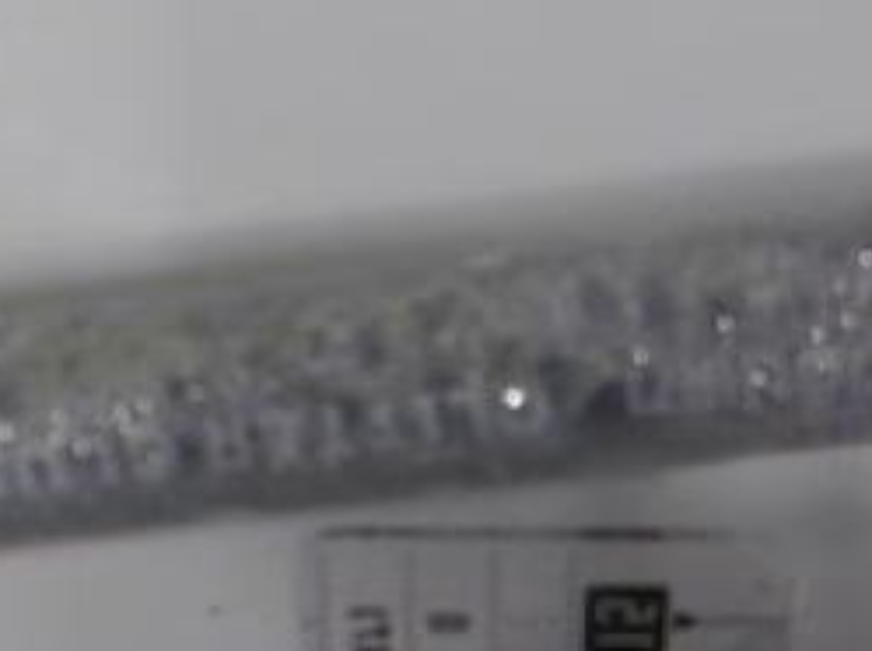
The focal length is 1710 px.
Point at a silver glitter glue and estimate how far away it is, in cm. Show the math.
Location: (299, 400)
Opposite edges: (487, 255), (514, 477)
Size in the image = sqrt((514 - 487)^2 + (477 - 255)^2) = 224 px
Physical size ≈ 1.3 cm
Distance = focal length * physical size / size in the image = 1710 * 1.3 / 224 = 9.9 cm
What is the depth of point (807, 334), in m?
0.10
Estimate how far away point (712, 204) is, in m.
0.11
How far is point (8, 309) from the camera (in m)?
0.10
